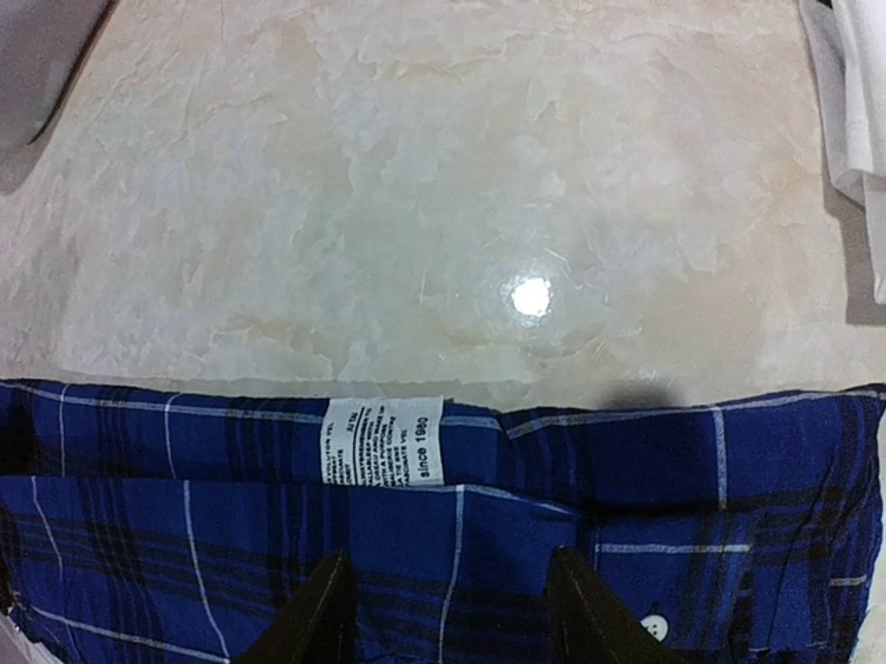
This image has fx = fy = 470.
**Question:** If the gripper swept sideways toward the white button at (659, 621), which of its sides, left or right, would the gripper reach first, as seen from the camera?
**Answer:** Left

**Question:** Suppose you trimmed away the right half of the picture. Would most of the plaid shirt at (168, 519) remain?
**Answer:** Yes

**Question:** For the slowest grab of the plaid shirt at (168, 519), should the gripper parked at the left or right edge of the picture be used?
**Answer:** Right

